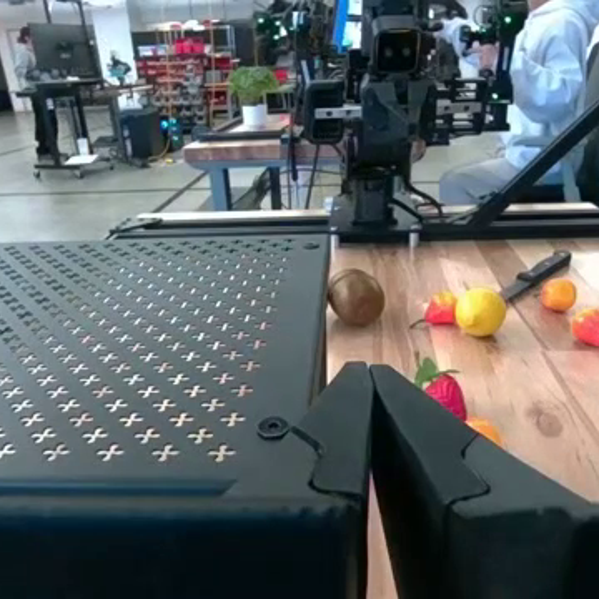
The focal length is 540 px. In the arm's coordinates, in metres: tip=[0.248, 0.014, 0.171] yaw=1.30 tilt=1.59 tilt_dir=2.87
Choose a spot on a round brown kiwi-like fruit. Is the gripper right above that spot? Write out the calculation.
Round brown kiwi-like fruit: at (355, 293)
Going straight down, the gripper lands at: (375, 541)
Error right in the picture ≈ 0.013 m, ignoring height (the point only appears left of the landing spot because of the viewpoint)
Error up in the picture ≈ 0.390 m
Picture right, in the arm's axes = (cos(yaw), sin(yaw)) = (cos(1.30), sin(1.30)) = (0.267, 0.964)
Picture up, in the arm's axes = (-sin(yaw), cos(yaw)) = (-0.964, 0.267)
Move = error right · picture right + error up · picture up = 0.013 · (0.267, 0.964) + 0.390 · (-0.964, 0.267) = (-0.372, 0.117) m
Goal = tip + move = (0.248, 0.014) + (-0.372, 0.117) = (-0.124, 0.131) m
Length of the move = √((-0.372)² + 0.117²) = 0.390 m
Lined up (within 0.02 m)? 0.390 ≥ 0.02, so no
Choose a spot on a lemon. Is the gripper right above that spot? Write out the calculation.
Lemon: at (480, 306)
Going straight down, the gripper lands at: (375, 541)
Error right in the picture ≈ 0.122 m
Error up in the picture ≈ 0.357 m
Picture right, in the arm's axes = (cos(yaw), sin(yaw)) = (cos(1.30), sin(1.30)) = (0.267, 0.964)
Picture up, in the arm's axes = (-sin(yaw), cos(yaw)) = (-0.964, 0.267)
Move = error right · picture right + error up · picture up = 0.122 · (0.267, 0.964) + 0.357 · (-0.964, 0.267) = (-0.312, 0.213) m
Goal = tip + move = (0.248, 0.014) + (-0.312, 0.213) = (-0.064, 0.227) m
Length of the move = √((-0.312)² + 0.213²) = 0.378 m
Lined up (within 0.02 m)? 0.378 ≥ 0.02, so no
